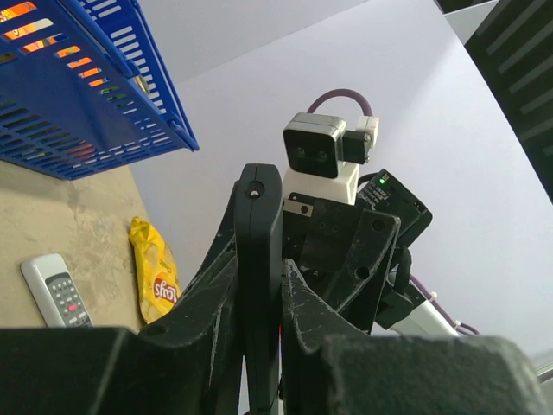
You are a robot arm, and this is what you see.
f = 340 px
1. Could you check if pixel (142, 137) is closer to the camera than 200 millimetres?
No
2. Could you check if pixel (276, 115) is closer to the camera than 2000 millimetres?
Yes
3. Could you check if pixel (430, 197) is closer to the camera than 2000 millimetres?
Yes
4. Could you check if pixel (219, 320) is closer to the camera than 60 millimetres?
No
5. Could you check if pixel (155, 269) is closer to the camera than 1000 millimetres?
Yes
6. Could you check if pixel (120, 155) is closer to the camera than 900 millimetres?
Yes
